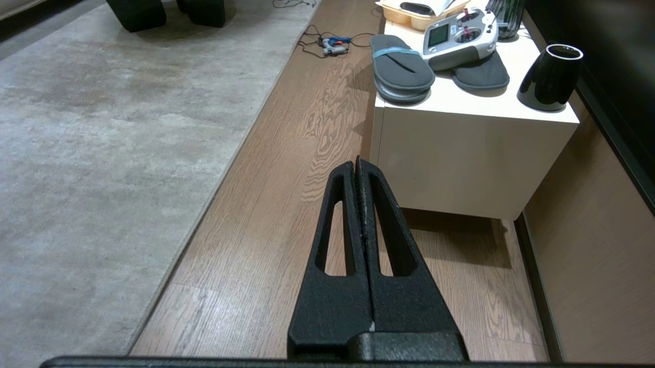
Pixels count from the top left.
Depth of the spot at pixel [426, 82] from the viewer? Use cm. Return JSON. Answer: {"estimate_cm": 64.1}
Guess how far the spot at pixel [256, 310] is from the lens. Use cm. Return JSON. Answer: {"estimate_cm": 77.2}
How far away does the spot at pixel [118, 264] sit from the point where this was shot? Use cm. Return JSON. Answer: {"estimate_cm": 85.1}
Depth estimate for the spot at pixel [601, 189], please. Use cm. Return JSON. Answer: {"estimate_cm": 60.2}
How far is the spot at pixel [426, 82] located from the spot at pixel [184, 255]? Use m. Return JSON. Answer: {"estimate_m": 0.733}
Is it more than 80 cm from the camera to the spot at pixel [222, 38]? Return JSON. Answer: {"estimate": true}
